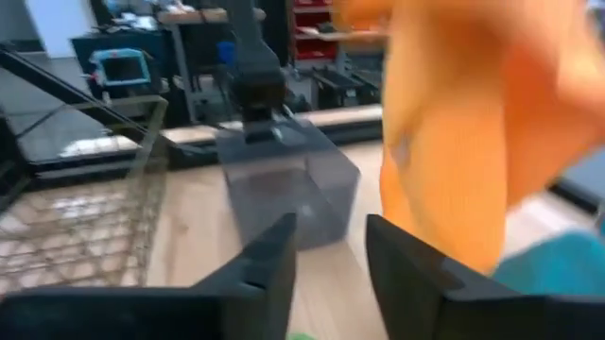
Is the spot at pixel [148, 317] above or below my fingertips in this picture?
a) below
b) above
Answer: a
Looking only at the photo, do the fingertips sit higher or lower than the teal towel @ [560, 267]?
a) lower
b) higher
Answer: b
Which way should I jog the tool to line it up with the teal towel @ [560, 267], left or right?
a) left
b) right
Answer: b
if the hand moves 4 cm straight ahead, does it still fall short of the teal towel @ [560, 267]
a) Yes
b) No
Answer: a
